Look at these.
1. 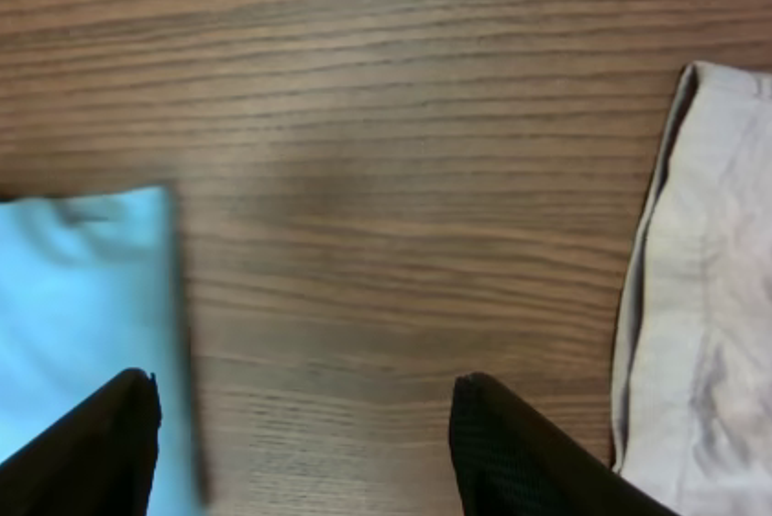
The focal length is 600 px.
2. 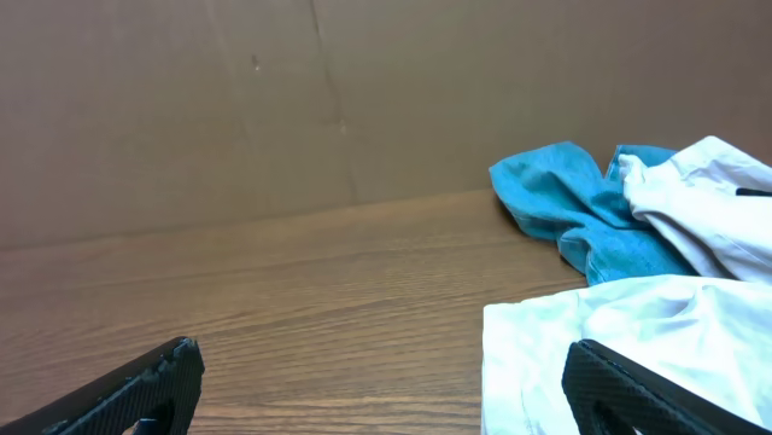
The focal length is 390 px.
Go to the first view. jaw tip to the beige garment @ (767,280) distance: 11.2 inches
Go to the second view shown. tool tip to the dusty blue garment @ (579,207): 15.9 inches
